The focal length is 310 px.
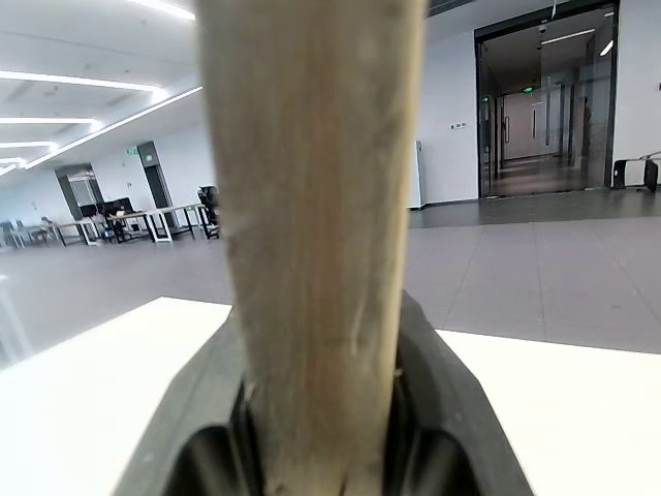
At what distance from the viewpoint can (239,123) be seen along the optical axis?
48 mm

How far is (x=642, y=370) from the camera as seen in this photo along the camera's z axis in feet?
0.998

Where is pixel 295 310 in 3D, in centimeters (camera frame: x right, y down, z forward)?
(-0.6, 0.8, 5.4)

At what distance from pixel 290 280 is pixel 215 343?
0.094ft

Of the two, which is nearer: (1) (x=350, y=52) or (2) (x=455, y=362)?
(1) (x=350, y=52)

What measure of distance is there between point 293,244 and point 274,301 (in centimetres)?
1.1

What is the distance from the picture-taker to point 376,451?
0.201 feet

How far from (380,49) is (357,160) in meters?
0.015

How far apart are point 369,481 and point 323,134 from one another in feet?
0.214

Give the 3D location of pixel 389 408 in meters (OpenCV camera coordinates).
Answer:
(0.012, 0.027, 0.060)

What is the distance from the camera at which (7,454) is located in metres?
0.351

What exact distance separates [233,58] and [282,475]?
7.4 centimetres

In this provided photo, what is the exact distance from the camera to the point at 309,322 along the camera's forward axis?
0.054 metres

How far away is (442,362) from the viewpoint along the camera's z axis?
0.065 metres

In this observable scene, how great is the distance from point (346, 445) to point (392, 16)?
72mm

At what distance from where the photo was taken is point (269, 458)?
61mm

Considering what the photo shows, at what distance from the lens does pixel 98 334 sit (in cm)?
64.9

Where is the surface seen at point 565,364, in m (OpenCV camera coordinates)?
(0.251, 0.104, 0.334)

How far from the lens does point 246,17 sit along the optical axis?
43 millimetres
